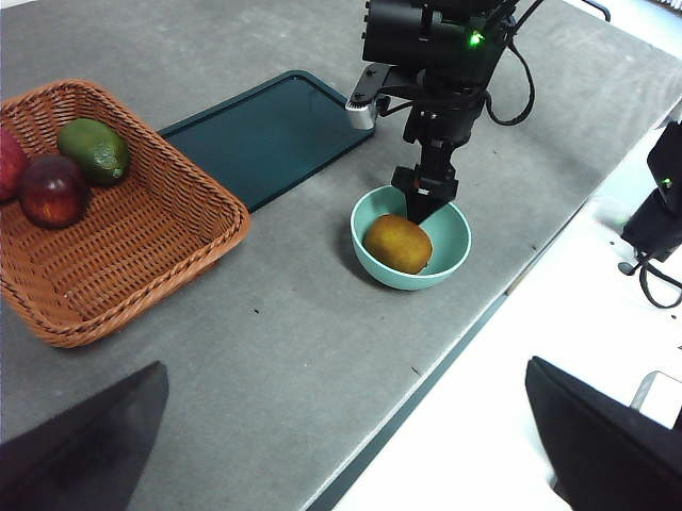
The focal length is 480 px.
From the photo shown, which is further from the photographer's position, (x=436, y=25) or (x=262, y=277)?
(x=262, y=277)

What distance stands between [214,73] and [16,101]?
0.252 m

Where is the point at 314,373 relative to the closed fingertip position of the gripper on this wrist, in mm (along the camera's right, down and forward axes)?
(-31, 75, 305)

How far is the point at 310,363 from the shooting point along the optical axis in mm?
433

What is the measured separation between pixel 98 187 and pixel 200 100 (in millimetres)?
193

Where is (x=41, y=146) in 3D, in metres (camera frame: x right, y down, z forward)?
(-0.331, -0.118, 0.522)

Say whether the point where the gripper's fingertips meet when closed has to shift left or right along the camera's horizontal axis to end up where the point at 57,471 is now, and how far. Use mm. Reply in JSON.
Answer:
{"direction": "left", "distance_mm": 51}

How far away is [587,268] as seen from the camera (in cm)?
54.8

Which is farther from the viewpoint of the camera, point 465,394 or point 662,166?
point 662,166

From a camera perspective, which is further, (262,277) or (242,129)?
(242,129)

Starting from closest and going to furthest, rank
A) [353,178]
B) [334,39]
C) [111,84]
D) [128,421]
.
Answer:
[128,421]
[353,178]
[111,84]
[334,39]

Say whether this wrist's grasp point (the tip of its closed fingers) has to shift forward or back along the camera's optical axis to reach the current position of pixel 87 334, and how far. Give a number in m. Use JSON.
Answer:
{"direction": "forward", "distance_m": 0.236}

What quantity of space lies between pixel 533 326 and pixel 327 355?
0.215 m

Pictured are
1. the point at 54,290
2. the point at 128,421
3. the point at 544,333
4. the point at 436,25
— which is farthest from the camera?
the point at 544,333

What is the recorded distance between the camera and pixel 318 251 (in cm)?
51.1

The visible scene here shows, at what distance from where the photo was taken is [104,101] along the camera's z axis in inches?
20.11

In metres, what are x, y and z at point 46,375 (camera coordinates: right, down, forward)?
(-0.246, 0.098, 0.395)

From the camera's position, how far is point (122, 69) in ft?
2.121

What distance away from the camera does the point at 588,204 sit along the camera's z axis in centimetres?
61.3

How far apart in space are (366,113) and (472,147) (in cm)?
27.3

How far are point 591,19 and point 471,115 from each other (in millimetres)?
692

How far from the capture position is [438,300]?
1.621ft

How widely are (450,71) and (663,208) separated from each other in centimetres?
30.6

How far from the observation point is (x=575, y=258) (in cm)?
55.5

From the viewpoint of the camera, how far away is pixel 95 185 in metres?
0.496

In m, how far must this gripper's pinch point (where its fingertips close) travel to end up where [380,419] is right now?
0.309

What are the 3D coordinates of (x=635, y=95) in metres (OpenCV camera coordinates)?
(0.464, -0.260, 0.786)
